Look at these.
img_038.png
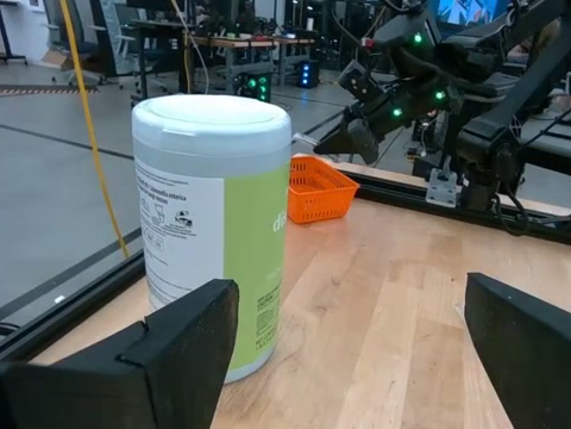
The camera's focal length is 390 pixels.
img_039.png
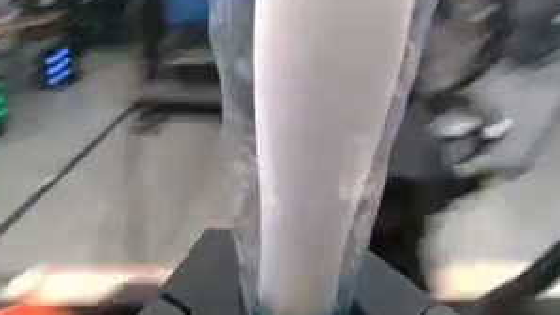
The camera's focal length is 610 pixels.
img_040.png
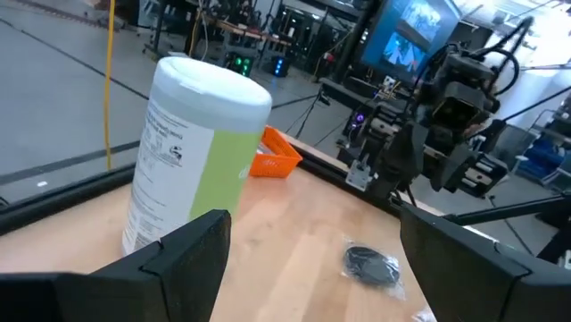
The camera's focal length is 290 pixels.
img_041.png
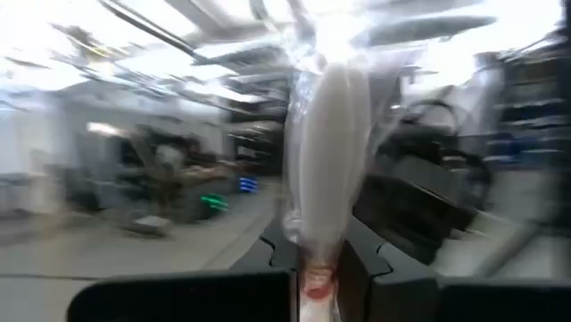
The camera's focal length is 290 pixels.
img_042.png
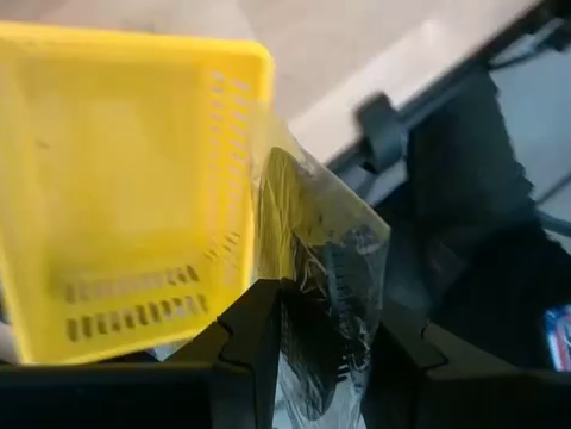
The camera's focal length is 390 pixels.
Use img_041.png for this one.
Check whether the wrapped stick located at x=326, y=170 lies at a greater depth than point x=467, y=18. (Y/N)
N
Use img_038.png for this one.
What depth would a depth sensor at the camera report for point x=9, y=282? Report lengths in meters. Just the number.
1.72
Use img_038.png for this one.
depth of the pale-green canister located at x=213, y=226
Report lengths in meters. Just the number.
0.25
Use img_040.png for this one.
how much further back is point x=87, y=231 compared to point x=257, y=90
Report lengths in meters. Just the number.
0.05
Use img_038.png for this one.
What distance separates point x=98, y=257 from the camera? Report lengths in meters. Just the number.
1.92
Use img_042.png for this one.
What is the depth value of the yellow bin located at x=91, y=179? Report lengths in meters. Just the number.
0.21
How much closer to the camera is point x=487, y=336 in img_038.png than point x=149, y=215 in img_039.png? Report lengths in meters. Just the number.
2.93
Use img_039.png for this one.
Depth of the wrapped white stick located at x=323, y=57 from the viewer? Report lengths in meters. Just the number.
0.07
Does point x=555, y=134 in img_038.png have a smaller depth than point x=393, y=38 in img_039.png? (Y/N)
N
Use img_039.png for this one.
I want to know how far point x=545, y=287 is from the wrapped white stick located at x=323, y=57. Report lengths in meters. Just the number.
0.58
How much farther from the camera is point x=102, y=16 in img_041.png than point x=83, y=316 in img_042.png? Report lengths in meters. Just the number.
3.98
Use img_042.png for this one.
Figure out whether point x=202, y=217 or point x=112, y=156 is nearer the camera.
point x=112, y=156
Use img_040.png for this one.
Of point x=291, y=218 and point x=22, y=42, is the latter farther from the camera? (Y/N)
Y
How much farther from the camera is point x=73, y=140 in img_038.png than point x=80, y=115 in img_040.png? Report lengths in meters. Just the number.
1.26
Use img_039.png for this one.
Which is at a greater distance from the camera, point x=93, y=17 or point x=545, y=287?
point x=93, y=17
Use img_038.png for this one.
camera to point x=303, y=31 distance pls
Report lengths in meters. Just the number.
4.71
